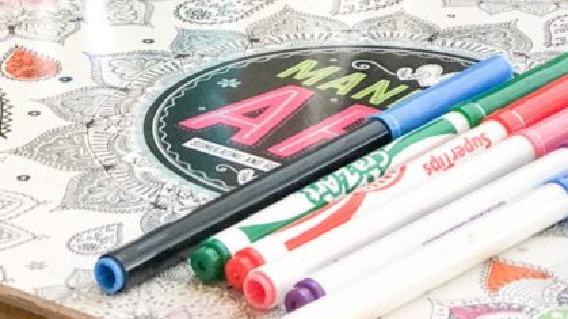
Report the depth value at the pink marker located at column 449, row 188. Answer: About 66.4 cm
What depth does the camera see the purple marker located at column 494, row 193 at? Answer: About 66.2 cm
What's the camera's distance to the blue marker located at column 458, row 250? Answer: About 64.3 cm
